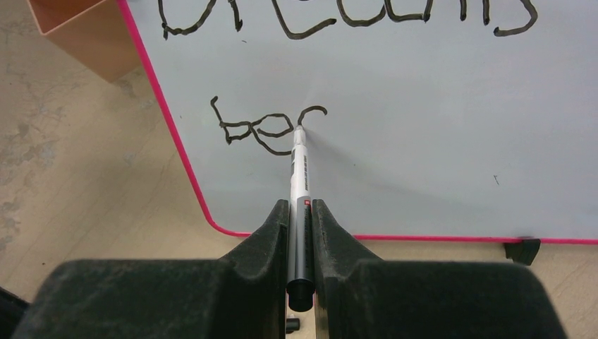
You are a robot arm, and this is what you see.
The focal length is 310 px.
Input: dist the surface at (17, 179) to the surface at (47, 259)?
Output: 0.110 meters
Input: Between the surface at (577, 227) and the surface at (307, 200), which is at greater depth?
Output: The surface at (577, 227)
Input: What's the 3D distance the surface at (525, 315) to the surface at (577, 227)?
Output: 0.295 meters
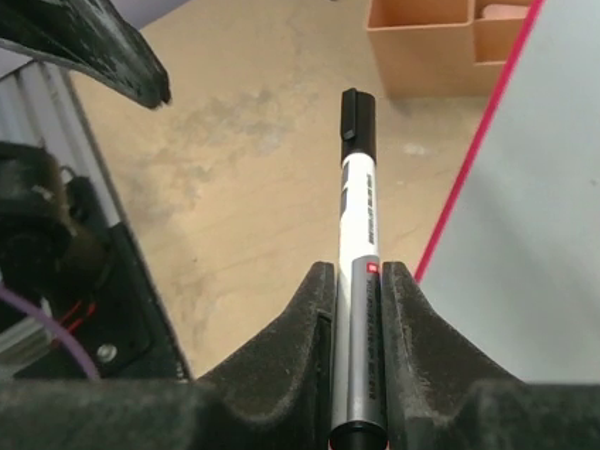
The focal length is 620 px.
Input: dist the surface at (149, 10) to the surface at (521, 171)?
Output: 0.537 meters
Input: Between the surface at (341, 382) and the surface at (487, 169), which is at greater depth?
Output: The surface at (487, 169)
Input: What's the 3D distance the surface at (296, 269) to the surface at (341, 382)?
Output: 0.392 meters
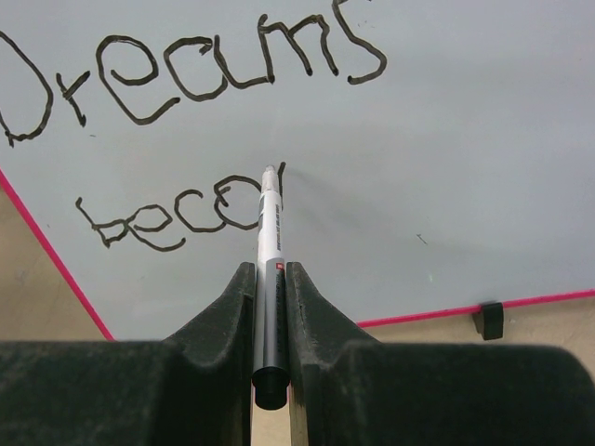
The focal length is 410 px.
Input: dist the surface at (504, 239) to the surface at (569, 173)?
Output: 0.050 meters
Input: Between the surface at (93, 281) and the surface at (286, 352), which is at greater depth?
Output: The surface at (93, 281)
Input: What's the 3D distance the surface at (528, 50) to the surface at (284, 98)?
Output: 0.114 meters
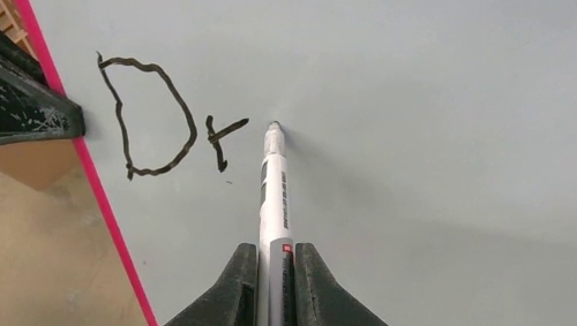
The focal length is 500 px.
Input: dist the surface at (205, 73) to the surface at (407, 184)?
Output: 0.100 meters
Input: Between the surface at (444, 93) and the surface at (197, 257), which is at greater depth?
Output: The surface at (197, 257)
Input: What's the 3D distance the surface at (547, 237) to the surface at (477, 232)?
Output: 0.032 meters
